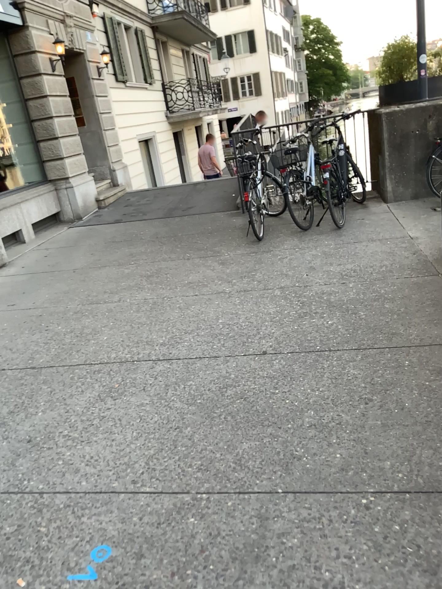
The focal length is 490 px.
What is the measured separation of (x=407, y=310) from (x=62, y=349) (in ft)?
7.80

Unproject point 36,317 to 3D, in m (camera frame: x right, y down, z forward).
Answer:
(-1.57, 0.21, 4.16)

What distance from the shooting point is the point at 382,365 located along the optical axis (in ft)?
8.68

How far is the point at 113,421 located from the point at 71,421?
0.23 meters

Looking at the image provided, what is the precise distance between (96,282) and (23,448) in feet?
8.46

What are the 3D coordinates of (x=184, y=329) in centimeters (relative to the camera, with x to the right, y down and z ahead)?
(-27, 26, 349)

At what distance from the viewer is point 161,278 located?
4.66 meters

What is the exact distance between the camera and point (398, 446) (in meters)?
2.05

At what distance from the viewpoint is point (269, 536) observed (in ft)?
5.63

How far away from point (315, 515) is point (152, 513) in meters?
0.62

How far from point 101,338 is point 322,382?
5.60ft

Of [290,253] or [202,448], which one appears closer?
[202,448]

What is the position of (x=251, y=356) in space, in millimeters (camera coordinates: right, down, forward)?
(176, 387, 2963)

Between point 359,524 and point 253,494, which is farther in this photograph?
point 253,494

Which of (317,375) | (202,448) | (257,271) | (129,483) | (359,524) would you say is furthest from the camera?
(257,271)

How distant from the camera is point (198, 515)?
6.07 feet

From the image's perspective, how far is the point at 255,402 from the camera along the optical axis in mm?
2500

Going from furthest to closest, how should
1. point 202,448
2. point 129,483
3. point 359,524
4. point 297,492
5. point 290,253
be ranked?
point 290,253
point 202,448
point 129,483
point 297,492
point 359,524

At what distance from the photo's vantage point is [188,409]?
99.2 inches

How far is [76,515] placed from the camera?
193 centimetres

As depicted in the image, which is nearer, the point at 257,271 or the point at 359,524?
the point at 359,524

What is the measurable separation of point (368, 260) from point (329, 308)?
42.0 inches

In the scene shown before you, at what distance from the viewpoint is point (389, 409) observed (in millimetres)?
2289
